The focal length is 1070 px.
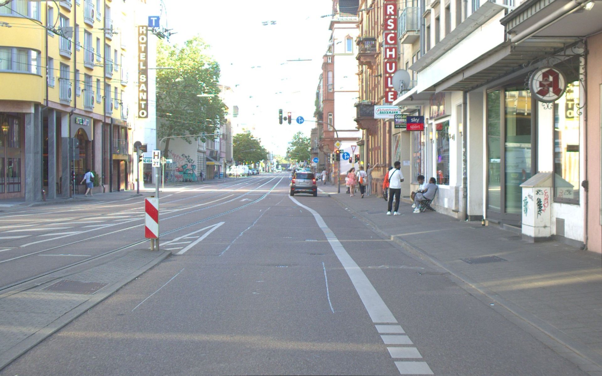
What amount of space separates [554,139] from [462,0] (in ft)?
43.9

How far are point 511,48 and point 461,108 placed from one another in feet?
44.4

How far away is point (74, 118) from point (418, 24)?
27.6 meters

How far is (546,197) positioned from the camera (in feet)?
66.9

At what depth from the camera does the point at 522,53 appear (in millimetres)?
20678

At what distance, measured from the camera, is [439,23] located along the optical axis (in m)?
38.7

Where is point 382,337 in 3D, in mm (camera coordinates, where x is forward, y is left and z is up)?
(9821, -759, -1391)

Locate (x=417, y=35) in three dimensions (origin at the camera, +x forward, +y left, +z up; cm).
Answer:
(4225, -467, 582)

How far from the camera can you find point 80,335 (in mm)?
9834

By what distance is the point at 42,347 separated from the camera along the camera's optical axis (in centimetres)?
919

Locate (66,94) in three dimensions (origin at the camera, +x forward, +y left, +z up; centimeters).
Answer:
(5899, 1275, 491)

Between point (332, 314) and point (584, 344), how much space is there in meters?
2.89

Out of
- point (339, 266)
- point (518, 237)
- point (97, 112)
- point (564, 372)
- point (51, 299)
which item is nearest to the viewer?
point (564, 372)

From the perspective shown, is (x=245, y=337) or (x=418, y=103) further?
(x=418, y=103)

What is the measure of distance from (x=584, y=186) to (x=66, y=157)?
4325 cm

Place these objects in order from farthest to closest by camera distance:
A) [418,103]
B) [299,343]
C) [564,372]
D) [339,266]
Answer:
[418,103] → [339,266] → [299,343] → [564,372]

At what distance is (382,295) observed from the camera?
527 inches

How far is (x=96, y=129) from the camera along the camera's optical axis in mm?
69080

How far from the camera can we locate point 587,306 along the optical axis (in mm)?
11874

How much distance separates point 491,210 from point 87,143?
36.3 meters

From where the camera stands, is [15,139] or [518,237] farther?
[15,139]

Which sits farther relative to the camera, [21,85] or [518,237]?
[21,85]

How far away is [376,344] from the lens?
9420mm
